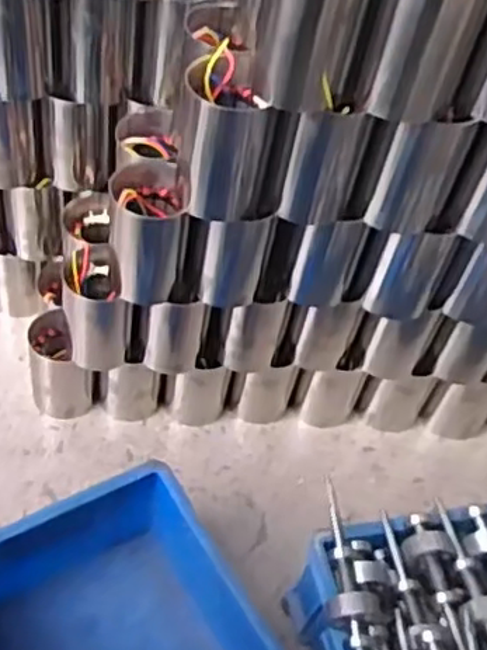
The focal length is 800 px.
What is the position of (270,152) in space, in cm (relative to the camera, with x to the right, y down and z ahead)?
(2.3, -16.7, 80.7)

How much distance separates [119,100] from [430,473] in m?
0.641

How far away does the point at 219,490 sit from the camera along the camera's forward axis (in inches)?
42.32

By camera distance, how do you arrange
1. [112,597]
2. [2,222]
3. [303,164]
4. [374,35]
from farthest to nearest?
[2,222] > [112,597] > [303,164] > [374,35]

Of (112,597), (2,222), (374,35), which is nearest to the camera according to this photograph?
(374,35)

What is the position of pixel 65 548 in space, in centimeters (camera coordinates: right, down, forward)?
(-19.9, 25.1, 87.1)

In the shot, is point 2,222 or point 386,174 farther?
point 2,222

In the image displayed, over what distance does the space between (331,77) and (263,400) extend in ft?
1.673

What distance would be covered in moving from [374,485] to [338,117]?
1.753 ft

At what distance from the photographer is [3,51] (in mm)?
896

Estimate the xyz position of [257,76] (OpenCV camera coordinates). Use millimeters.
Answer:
(10, -223, 748)

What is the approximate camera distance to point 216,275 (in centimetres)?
92.4

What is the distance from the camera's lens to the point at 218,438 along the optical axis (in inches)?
44.18

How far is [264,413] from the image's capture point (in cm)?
114.8

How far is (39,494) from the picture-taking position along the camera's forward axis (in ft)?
3.382

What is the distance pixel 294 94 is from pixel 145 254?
0.240 metres

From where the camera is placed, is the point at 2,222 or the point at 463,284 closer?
the point at 463,284

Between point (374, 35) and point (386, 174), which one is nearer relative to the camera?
point (374, 35)

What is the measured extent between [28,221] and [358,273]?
1.502ft

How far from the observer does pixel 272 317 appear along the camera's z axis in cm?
99.7

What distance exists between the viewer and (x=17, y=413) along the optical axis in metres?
1.105

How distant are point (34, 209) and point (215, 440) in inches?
15.88

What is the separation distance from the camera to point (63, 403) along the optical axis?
1091 mm
